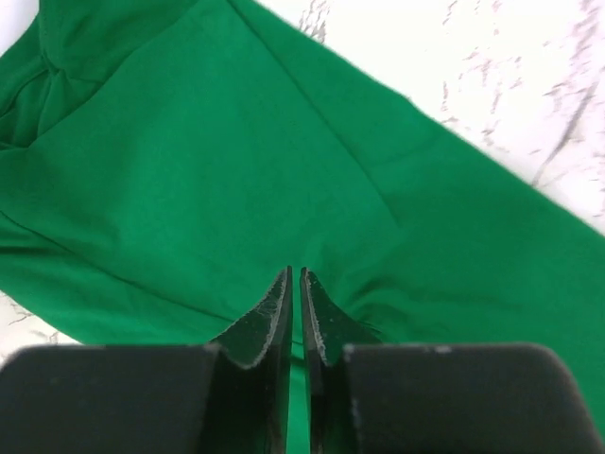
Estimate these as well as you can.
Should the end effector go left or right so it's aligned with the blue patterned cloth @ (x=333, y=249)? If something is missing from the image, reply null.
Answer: null
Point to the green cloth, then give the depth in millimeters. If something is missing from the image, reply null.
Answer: (x=190, y=161), 202 millimeters
